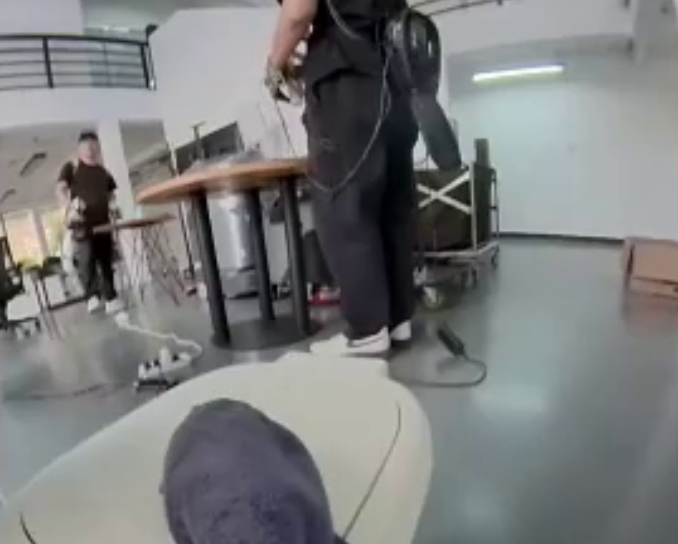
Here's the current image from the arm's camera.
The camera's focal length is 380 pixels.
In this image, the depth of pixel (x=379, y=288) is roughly one hundred thirty-eight centimetres.
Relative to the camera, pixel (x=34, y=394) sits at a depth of one hundred thirty centimetres.
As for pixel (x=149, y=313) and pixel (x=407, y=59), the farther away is pixel (x=149, y=313).
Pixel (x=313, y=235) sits two hundred thirty-eight centimetres from the camera.
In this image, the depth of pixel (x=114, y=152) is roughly four hundred seventy-three centimetres.
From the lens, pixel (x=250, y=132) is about four hundred twenty-six centimetres away.
